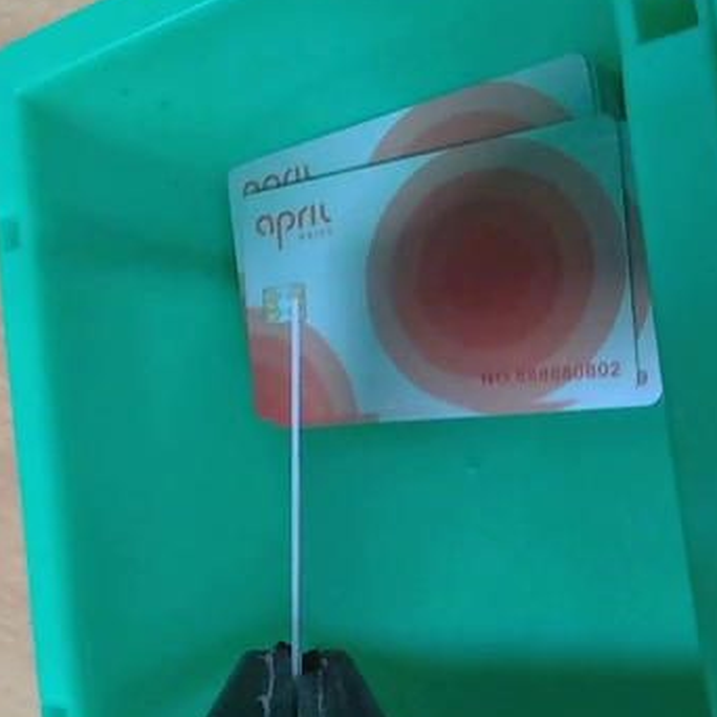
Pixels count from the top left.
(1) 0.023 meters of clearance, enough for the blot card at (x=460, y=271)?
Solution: No.
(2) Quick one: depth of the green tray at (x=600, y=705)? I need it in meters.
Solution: About 0.174 meters.
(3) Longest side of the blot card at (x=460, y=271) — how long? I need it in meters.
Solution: About 0.085 meters.
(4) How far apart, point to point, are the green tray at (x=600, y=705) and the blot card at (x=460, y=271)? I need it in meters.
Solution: About 0.096 meters.
